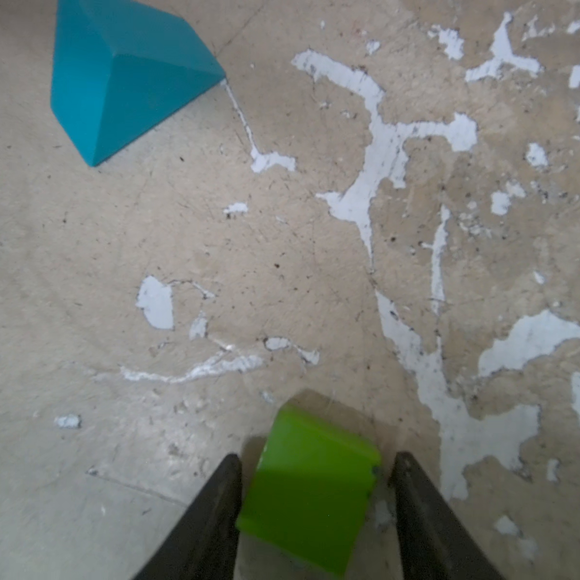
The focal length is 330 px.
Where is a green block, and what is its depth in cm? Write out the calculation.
Position in the image: (304, 508)
Opposite edges: (257, 468), (365, 510)
Apparent size = √((365 - 257)² + (510 - 468)²) = 116 px
True size ≈ 3.0 cm
Depth = focal length · true size / apparent size = 330 · 3.0 / 116 = 8.5 cm
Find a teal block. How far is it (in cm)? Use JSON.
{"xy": [136, 65], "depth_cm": 9.6}
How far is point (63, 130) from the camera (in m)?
0.117
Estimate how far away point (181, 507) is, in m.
0.098
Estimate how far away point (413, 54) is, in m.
0.121
